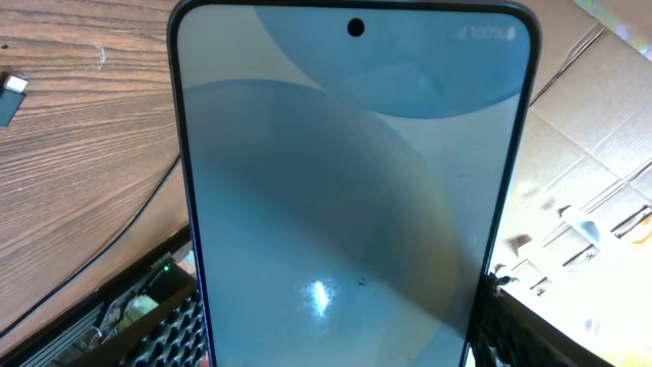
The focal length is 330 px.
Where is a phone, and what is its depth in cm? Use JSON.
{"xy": [351, 100], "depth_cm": 7.1}
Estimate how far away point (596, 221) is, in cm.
86.0
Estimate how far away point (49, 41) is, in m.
0.171
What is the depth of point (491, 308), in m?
0.088
